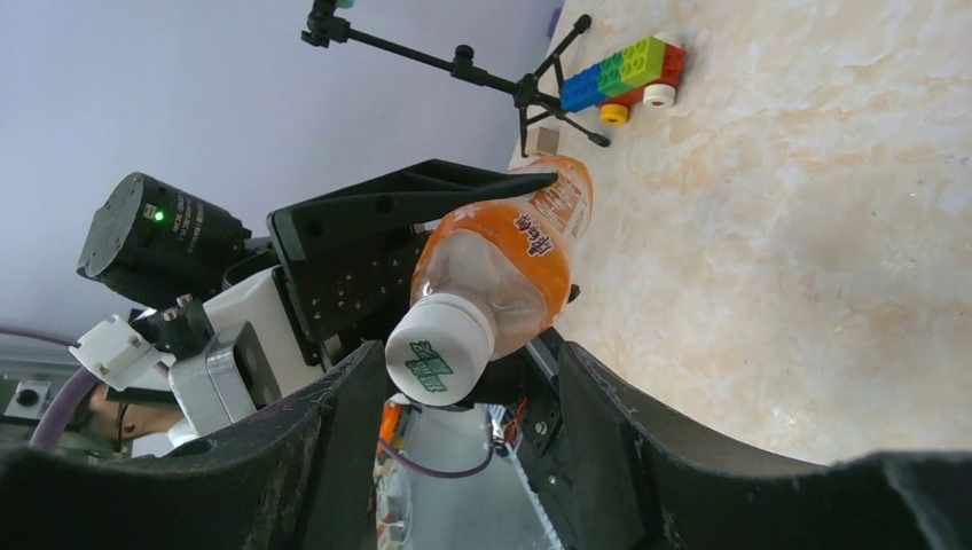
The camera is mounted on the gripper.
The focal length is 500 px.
**Question:** Quick check: is the orange bottle more than 70 millimetres away from the fingertips on the gripper, as the crow flies?
**Answer:** no

**Question:** If the orange bottle at <491, 281> marks the destination, how far should the white cap at <444, 338> travel left/right, up/down and forward/back as the camera sees it? Measure in millimetres.
**Answer:** right 14 millimetres, up 16 millimetres and forward 32 millimetres

